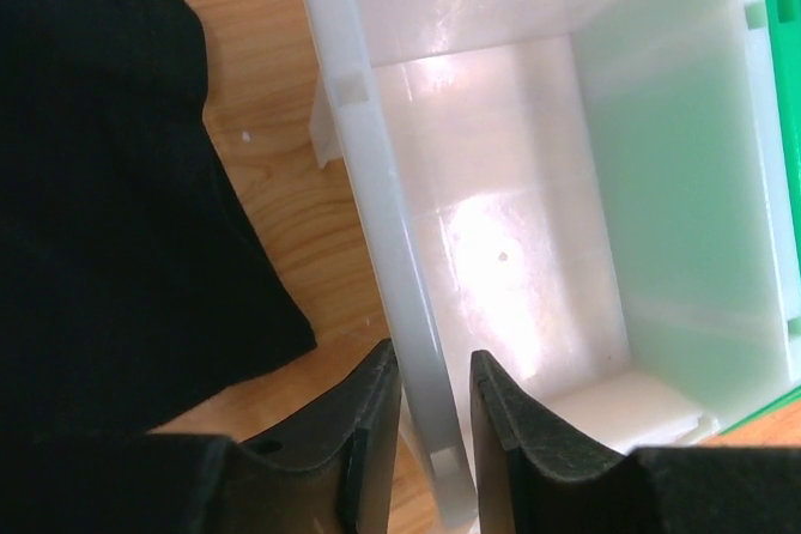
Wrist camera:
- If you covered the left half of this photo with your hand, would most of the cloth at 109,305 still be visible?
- no
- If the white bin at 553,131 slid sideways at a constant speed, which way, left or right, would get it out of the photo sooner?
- right
